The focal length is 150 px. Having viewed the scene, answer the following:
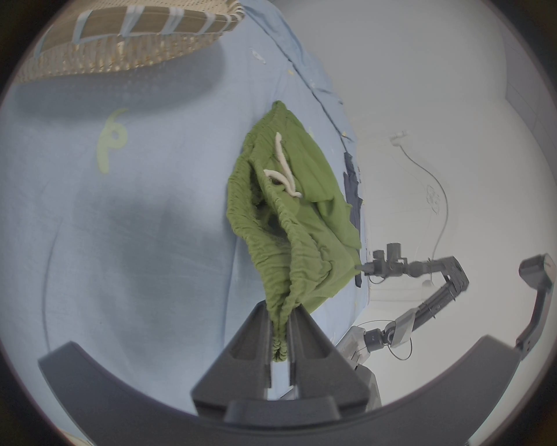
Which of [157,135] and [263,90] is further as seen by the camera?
[263,90]

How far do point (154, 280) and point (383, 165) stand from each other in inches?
58.60

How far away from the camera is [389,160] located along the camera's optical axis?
3.435 ft

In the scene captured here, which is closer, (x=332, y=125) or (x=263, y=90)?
(x=263, y=90)

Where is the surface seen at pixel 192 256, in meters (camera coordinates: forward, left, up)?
(0.107, 0.067, -0.026)

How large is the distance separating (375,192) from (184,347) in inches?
52.60

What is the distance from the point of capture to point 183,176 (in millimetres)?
107

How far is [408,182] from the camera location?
0.906 metres

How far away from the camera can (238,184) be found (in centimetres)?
13.6

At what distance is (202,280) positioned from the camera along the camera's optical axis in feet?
0.361

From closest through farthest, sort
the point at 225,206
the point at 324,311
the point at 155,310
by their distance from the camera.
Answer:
the point at 155,310, the point at 225,206, the point at 324,311

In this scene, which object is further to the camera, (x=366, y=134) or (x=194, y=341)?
(x=366, y=134)

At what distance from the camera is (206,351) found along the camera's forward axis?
9.6cm

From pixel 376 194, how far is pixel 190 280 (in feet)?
4.267

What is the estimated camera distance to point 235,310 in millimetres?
129

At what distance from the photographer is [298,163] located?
0.688ft

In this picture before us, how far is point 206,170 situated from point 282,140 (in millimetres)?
124

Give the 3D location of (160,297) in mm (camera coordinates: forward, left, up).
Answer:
(81, 82, -51)

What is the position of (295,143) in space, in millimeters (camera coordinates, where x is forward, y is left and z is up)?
(220, -27, 126)

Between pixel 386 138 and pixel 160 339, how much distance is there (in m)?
1.749

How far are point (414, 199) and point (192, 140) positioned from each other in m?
1.300

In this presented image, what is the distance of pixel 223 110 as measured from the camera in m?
0.143

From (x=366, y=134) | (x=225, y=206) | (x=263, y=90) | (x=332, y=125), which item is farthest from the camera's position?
(x=366, y=134)
